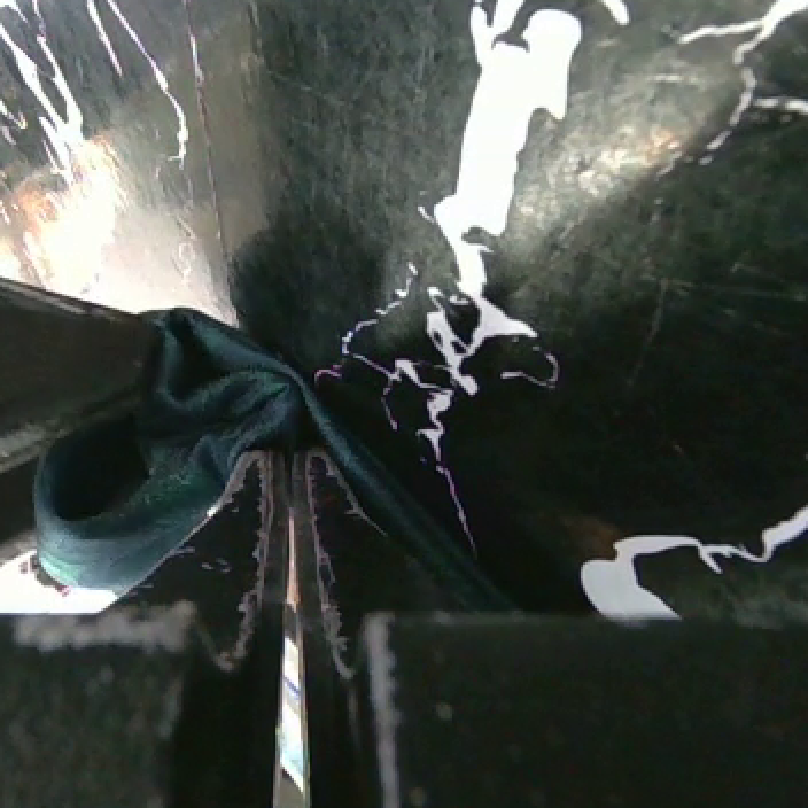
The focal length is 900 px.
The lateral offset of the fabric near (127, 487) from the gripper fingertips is 1.0 in to the left.
